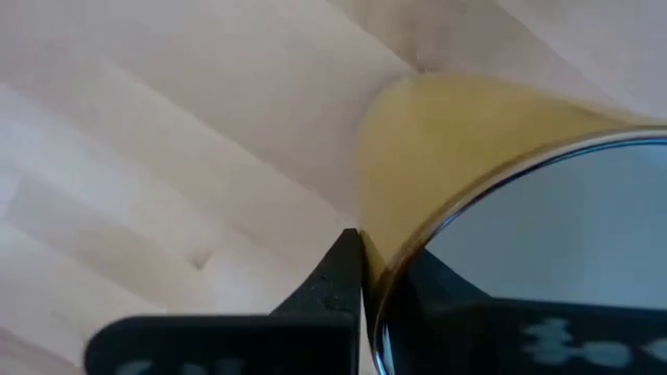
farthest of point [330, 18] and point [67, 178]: Point [67, 178]
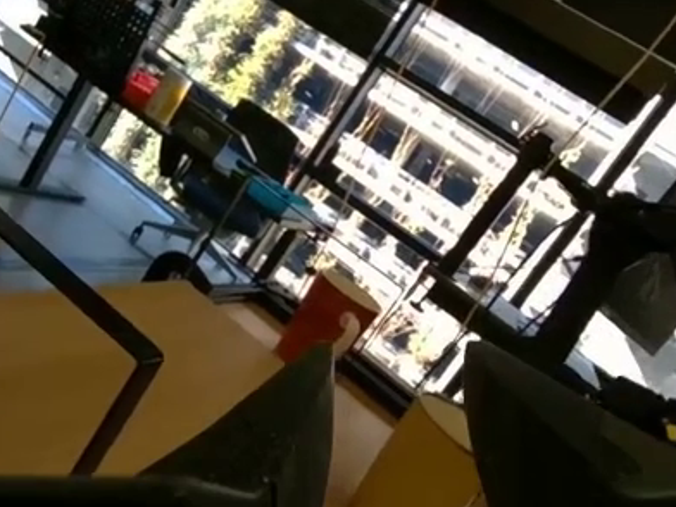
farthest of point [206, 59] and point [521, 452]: Point [206, 59]
